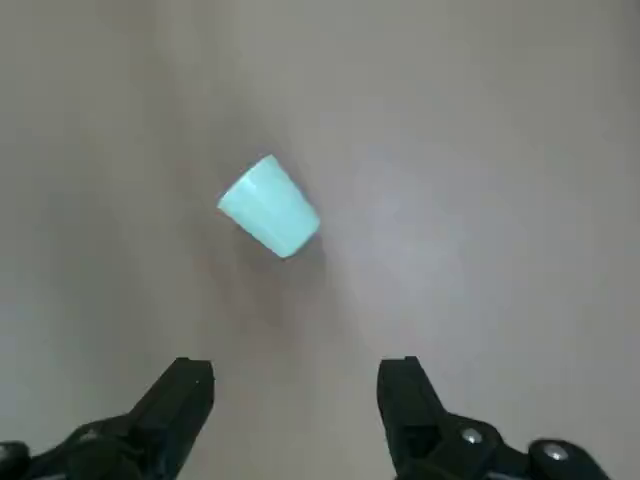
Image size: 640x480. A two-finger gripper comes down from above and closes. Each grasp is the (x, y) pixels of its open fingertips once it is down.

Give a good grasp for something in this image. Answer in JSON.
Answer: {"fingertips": [[243, 242], [308, 182]]}

